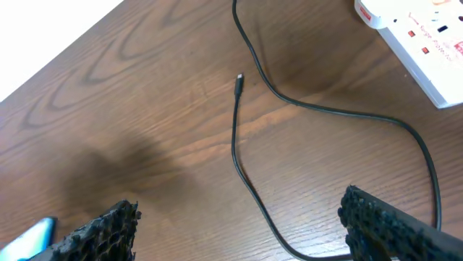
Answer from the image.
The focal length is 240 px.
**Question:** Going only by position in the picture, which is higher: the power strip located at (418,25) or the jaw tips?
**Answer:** the power strip located at (418,25)

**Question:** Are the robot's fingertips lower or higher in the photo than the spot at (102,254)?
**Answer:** higher

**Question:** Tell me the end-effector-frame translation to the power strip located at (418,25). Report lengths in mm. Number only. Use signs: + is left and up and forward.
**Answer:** [-193, +70, +191]

